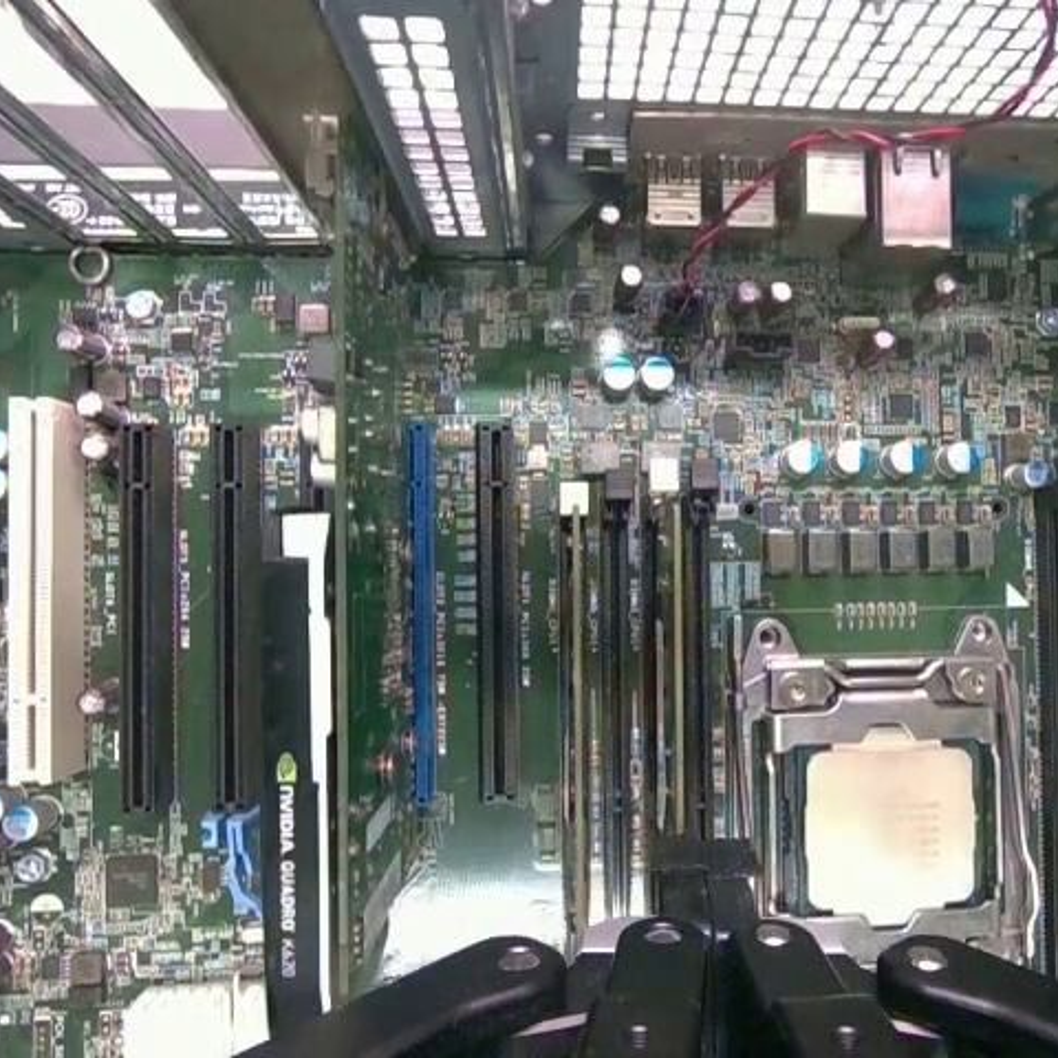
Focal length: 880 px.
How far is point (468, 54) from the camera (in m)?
0.131
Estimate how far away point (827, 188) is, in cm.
19.7
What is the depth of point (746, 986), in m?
0.105
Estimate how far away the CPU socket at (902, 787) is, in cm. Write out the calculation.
Physical span ≈ 7.3 cm
Edges: (742, 792), (1019, 784)
Apparent span = √((1019 - 742)² + (792 - 784)²) = 277 px
Distance from the camera = focal length × physical span / apparent span = 880 × 7.3 / 277 = 23.2 cm
